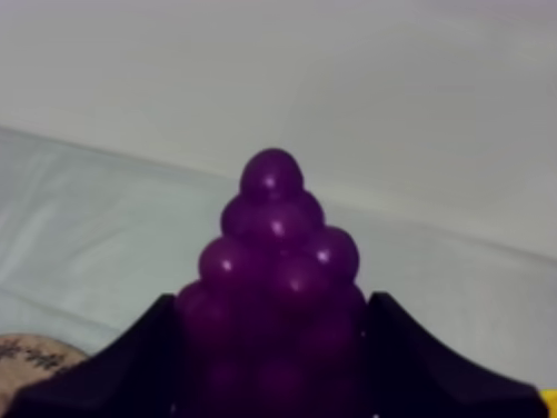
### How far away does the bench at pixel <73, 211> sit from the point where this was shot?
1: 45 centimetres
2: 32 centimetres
1: 45 centimetres

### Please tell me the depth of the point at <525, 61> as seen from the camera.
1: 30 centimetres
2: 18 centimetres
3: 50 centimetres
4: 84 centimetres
1: 30 centimetres

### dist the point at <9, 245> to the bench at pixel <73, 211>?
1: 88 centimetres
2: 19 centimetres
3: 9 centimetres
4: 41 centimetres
3: 9 centimetres

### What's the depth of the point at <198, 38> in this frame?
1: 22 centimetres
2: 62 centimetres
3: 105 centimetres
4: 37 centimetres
4: 37 centimetres

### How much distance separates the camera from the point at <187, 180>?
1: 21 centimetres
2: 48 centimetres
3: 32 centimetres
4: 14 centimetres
2: 48 centimetres

